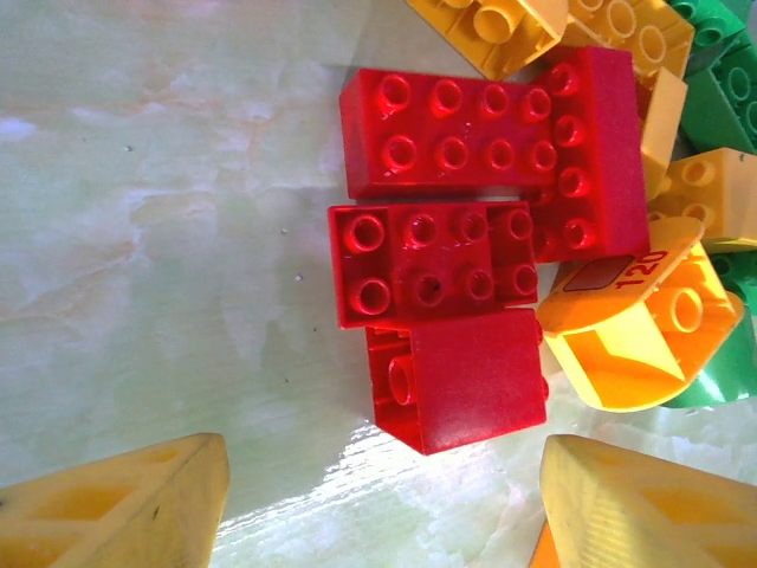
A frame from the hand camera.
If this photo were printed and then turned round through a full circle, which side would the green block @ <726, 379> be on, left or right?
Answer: right
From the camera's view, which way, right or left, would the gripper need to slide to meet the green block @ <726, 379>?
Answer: right
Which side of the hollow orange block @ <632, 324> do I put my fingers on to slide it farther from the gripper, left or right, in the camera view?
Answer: left
